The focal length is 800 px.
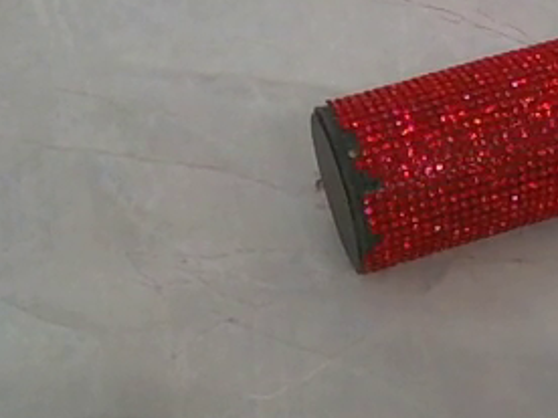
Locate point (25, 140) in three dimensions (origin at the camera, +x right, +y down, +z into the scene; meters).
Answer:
(-0.067, -0.018, 0.225)

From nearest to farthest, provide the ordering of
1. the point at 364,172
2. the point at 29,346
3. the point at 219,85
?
1. the point at 364,172
2. the point at 29,346
3. the point at 219,85

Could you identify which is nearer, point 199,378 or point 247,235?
point 199,378

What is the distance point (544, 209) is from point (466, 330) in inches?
1.25

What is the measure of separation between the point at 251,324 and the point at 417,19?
0.117 m

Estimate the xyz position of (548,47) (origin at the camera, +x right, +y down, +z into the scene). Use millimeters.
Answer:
(59, -36, 170)

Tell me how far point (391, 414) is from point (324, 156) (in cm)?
5.7

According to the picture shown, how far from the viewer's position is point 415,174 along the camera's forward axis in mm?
157

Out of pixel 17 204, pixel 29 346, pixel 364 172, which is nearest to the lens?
pixel 364 172

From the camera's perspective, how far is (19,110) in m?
0.233

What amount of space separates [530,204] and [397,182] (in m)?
0.031

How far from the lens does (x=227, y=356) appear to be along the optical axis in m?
0.174

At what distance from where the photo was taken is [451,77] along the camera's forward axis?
168 millimetres

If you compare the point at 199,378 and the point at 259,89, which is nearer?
the point at 199,378

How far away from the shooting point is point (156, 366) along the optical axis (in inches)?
6.86

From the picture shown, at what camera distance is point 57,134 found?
0.225 metres

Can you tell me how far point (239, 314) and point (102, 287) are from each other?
0.110ft

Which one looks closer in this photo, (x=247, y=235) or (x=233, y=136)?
(x=247, y=235)

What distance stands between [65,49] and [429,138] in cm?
13.4

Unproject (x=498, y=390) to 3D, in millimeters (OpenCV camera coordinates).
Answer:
(46, 38, 160)

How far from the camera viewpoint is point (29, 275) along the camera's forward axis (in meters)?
0.194

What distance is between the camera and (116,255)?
0.642 feet

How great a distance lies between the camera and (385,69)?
0.753 ft
